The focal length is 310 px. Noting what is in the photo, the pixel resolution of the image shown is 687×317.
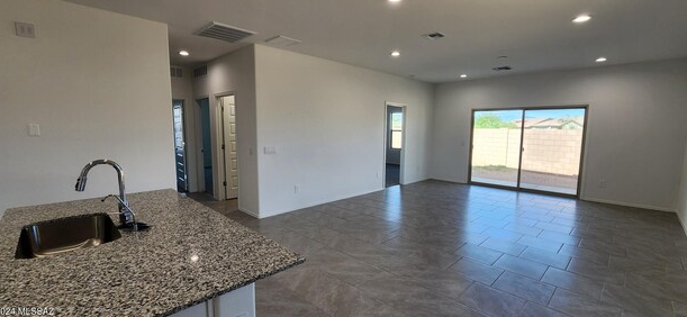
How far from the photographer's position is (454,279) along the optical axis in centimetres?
287

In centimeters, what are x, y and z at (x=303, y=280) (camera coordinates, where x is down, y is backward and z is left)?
(113, -288, 37)

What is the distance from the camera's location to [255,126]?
4.53 metres

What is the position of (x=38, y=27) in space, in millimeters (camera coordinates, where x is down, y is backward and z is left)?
(-1205, -2890, 2804)

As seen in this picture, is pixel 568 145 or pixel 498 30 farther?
pixel 568 145

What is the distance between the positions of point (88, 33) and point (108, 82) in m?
0.49

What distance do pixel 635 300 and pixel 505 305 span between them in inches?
44.0

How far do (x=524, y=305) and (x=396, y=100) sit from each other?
16.8 feet

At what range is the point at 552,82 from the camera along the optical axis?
6171mm

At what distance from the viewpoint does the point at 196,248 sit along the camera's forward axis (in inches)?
52.4

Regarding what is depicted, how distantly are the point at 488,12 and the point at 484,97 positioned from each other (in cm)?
446

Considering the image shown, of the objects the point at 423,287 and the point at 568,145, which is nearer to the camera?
the point at 423,287

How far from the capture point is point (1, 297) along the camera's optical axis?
949mm

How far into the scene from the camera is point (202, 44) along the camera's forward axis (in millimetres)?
4451

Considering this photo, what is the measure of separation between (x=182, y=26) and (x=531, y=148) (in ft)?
22.3

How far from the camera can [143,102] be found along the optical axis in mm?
3498

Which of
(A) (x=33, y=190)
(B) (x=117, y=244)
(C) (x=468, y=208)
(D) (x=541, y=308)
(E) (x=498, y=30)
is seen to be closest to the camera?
(B) (x=117, y=244)

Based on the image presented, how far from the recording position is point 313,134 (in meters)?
5.26

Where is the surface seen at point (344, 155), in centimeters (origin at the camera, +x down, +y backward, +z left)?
(-5, -588, -2)

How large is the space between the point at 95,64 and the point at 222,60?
7.15 ft

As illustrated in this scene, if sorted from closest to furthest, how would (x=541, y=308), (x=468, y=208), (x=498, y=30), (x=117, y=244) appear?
(x=117, y=244) < (x=541, y=308) < (x=498, y=30) < (x=468, y=208)

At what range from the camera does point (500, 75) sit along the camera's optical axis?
6.74 m
